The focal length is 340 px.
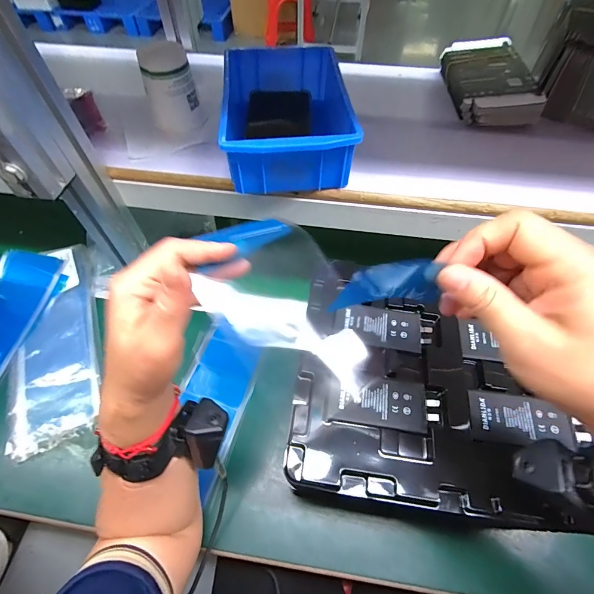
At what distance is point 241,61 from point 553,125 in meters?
0.401

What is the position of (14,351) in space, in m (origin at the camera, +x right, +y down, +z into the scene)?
(-0.409, 0.079, 0.487)

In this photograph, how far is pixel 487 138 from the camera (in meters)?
0.447

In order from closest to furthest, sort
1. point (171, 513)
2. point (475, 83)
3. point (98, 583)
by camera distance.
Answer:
point (98, 583), point (171, 513), point (475, 83)

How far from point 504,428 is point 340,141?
28.7 cm

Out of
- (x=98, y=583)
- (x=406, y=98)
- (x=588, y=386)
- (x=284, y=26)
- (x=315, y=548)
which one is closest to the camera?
(x=588, y=386)

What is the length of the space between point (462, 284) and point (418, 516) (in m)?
0.361

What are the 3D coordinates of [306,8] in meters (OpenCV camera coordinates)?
(0.059, -1.843, 2.151)

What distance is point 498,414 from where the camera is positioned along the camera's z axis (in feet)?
0.950

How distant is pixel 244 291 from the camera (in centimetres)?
27.7

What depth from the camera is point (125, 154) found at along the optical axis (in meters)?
0.385

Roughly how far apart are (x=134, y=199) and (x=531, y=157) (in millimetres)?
508

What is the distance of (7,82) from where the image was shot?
0.261 metres

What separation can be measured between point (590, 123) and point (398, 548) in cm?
55.7

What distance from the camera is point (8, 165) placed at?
28.2cm

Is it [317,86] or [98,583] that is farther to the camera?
[317,86]

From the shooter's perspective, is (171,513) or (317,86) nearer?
(171,513)

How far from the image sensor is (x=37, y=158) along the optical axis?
296mm

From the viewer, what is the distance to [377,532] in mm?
382

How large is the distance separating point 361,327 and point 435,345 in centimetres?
7.2

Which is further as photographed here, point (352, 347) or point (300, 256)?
point (352, 347)

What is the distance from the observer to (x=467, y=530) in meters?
0.411

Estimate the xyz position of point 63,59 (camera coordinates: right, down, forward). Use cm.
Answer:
(-37.1, -37.7, 53.4)
